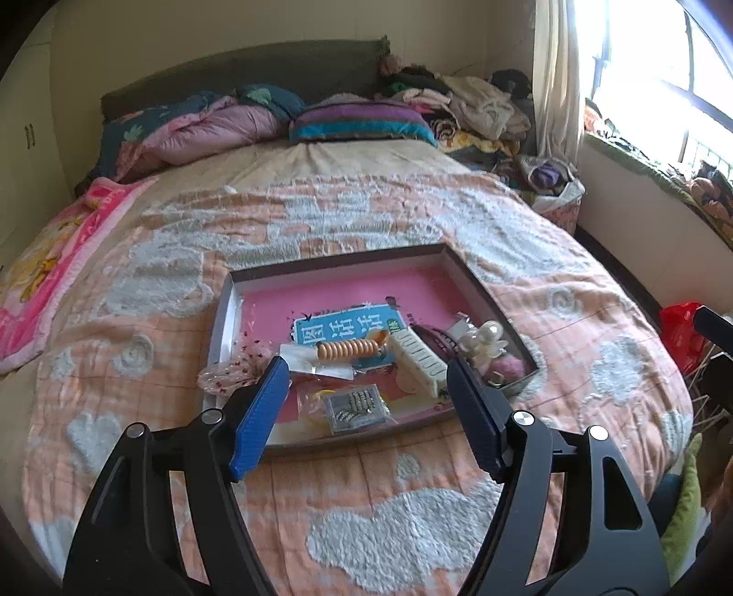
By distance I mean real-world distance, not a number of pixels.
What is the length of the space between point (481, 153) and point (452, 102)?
0.36 m

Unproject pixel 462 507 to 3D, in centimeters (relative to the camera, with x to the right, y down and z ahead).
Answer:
(7.9, 17.8, 17.3)

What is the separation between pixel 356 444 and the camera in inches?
8.20

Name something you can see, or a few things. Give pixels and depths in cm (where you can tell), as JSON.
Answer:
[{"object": "sheer scrunchie", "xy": [238, 372], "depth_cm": 22.8}, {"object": "orange spiral hair tie", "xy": [348, 351]}, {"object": "shallow box", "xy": [339, 264], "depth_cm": 36.6}, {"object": "pearl clip", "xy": [484, 342], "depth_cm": 24.0}, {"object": "white comb clip", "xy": [419, 362], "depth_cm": 23.5}]

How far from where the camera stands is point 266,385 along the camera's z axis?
9.4 centimetres

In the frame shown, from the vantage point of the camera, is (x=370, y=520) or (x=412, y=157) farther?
(x=412, y=157)

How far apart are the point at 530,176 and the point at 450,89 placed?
2.610 ft

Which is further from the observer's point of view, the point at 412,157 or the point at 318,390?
the point at 412,157

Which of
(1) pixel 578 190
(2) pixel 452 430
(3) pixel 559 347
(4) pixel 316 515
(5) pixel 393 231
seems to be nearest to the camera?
(4) pixel 316 515

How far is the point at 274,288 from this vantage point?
355 mm

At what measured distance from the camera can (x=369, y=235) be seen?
46.1 cm

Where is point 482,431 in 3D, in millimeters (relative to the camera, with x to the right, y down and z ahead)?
(36, 43, 74)

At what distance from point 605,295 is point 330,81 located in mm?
1925

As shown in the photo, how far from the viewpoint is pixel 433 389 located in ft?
0.71

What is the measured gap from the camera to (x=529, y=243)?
0.47 m

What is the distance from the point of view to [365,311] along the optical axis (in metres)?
0.33

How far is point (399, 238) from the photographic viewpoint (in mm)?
463

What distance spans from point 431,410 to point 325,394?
9.8 cm
